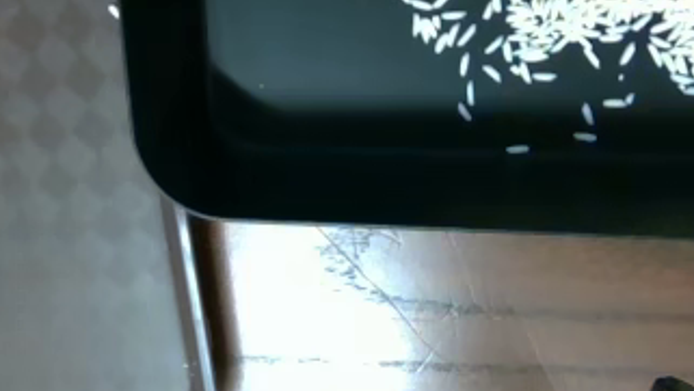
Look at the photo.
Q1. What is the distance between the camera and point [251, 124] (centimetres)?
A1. It's about 23 centimetres away.

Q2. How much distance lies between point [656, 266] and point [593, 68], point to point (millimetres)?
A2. I get 68 millimetres.

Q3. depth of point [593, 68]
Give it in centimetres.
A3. 21 centimetres, roughly.

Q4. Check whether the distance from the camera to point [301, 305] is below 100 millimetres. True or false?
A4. False

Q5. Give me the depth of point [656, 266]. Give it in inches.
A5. Roughly 9 inches from the viewpoint.

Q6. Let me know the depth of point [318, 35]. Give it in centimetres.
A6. Looks like 21 centimetres.

